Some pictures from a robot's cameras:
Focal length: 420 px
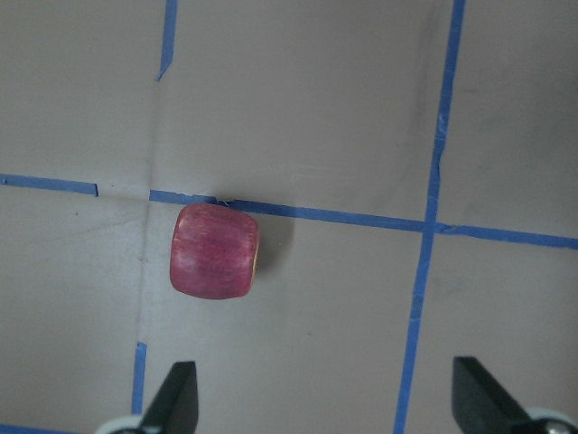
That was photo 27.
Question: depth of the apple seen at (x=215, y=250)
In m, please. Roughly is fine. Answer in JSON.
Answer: {"estimate_m": 0.31}

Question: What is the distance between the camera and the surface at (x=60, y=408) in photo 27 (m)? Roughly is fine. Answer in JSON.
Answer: {"estimate_m": 0.40}

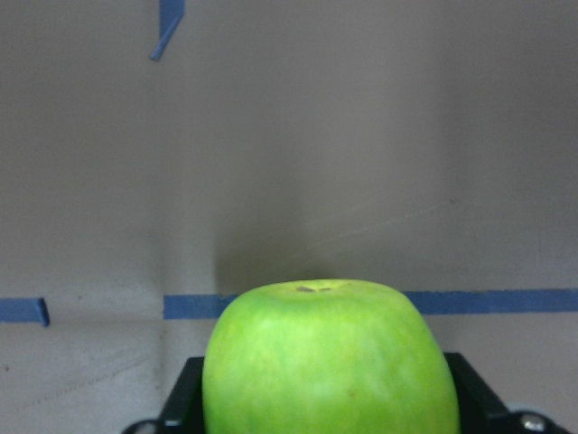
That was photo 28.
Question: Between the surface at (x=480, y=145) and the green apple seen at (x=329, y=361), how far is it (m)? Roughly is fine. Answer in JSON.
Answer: {"estimate_m": 0.11}

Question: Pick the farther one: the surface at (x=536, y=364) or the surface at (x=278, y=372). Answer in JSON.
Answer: {"estimate": "surface at (x=536, y=364)"}

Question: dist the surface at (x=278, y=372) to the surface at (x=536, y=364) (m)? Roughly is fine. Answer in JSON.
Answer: {"estimate_m": 0.13}

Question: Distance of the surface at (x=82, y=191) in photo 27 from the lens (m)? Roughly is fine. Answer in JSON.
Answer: {"estimate_m": 0.38}

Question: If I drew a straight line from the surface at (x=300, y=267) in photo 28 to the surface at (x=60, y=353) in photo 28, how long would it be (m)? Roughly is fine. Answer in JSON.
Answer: {"estimate_m": 0.11}

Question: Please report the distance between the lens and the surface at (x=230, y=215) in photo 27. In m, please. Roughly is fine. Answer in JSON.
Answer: {"estimate_m": 0.33}

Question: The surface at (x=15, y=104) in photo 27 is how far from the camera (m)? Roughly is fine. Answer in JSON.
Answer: {"estimate_m": 0.37}

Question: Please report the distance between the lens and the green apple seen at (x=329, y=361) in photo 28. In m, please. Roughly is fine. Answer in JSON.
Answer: {"estimate_m": 0.11}

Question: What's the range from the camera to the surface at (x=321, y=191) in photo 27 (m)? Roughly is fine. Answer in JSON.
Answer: {"estimate_m": 0.37}

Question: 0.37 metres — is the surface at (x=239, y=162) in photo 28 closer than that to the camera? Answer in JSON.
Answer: {"estimate": true}

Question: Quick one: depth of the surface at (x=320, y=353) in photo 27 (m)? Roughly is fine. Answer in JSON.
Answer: {"estimate_m": 0.39}

